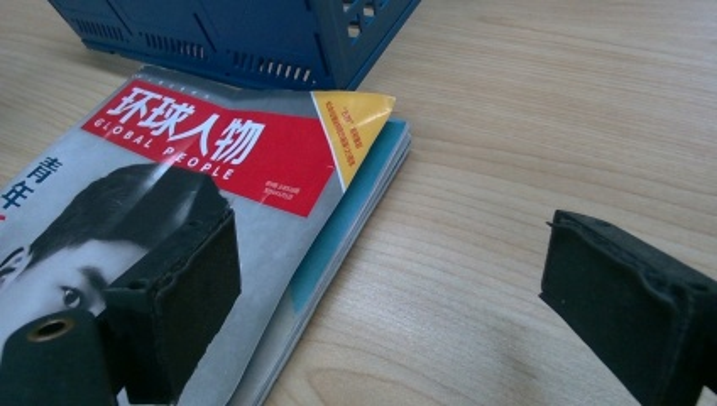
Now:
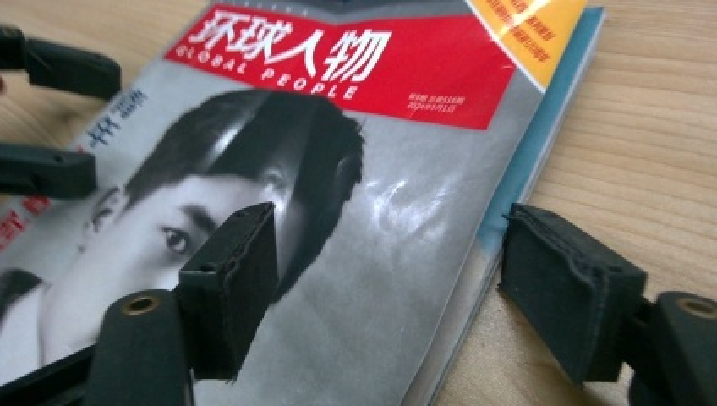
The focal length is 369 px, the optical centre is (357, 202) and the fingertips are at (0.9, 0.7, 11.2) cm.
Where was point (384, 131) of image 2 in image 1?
[244, 211]
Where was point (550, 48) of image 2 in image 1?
[357, 155]
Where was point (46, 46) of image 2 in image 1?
out of view
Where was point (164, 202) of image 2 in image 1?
[65, 263]
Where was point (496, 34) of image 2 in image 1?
[330, 138]
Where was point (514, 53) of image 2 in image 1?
[337, 156]
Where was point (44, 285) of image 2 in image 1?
out of view
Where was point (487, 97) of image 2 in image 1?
[313, 190]
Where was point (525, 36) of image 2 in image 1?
[346, 142]
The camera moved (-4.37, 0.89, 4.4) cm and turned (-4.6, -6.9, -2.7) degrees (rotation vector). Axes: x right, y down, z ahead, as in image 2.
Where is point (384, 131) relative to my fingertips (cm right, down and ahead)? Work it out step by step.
Match in image 1: (244, 211)
Lens distortion: small
Without the rotation = (244, 211) rotated by (4.6, 6.9, 2.7) degrees = (291, 177)
Parallax in x = 291 - 384 = -93 px
Pixels from centre = 291 - 357 = -66 px
Depth = (focal length · move right - pixels from centre · move ahead) / parallax = (369 · (-4.37) - (-66) · 4.4) / (-93) = (-1612.53 - (-290.4)) / (-93) = -1322.13 / (-93) = 14.2 cm
Right of the camera = (x - centre x) · depth / focal length = (384 - 357) · 14.2 / 369 = 1.0 cm
Down from the camera = (y - centre y) · depth / focal length = (131 - 202) · 14.2 / 369 = -2.7 cm
Offset = (right, down, depth) - fingertips = (1.0, -2.7, 14.2) - (0.9, 0.7, 11.2) = (0.1, -3.4, 3.0) cm
Between the fingers? no
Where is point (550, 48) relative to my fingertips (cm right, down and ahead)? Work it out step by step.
Match in image 1: (357, 155)
Lens distortion: small
Without the rotation = (357, 155) rotated by (4.6, 6.9, 2.7) degrees = (405, 125)
Parallax in x = 405 - 550 = -145 px
Pixels from centre = 405 - 357 = 48 px
Depth = (focal length · move right - pixels from centre · move ahead) / parallax = (369 · (-4.37) - 48 · 4.4) / (-145) = (-1612.53 - 211.2) / (-145) = -1823.73 / (-145) = 12.6 cm
Right of the camera = (x - centre x) · depth / focal length = (550 - 357) · 12.6 / 369 = 6.6 cm
Down from the camera = (y - centre y) · depth / focal length = (48 - 202) · 12.6 / 369 = -5.3 cm
Offset = (right, down, depth) - fingertips = (6.6, -5.3, 12.6) - (0.9, 0.7, 11.2) = (5.7, -6.0, 1.4) cm
Between the fingers? no
